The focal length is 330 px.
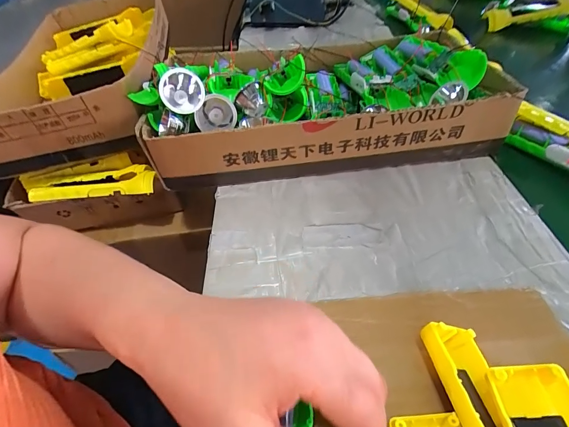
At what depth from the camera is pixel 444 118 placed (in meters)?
0.36

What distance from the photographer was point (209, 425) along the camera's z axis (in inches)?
5.80

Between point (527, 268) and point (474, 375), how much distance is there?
0.13 metres

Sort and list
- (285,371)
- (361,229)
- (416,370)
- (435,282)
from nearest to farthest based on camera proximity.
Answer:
(285,371), (416,370), (435,282), (361,229)

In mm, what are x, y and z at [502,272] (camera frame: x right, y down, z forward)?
(196, 53, 301)

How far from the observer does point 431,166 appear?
1.345 ft

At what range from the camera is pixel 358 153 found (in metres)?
0.39

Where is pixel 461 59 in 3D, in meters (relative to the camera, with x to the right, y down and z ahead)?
(0.215, -0.187, 0.408)

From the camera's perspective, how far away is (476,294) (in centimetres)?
28.1

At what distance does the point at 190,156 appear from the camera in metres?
0.36

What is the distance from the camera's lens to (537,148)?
0.41 metres

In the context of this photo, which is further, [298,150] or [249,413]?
[298,150]

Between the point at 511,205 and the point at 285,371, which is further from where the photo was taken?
the point at 511,205

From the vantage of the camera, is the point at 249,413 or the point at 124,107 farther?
the point at 124,107

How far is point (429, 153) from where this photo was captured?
400mm

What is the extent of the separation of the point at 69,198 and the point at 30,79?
1.691 ft

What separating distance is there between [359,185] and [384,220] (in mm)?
58

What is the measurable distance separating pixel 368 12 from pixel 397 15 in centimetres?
9.9

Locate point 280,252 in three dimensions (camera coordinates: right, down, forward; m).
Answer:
(-0.004, 0.038, 0.326)

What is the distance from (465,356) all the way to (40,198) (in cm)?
49.8

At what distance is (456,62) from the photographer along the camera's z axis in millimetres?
414

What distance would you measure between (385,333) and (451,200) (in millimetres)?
186

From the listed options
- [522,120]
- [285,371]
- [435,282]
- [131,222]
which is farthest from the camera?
[131,222]
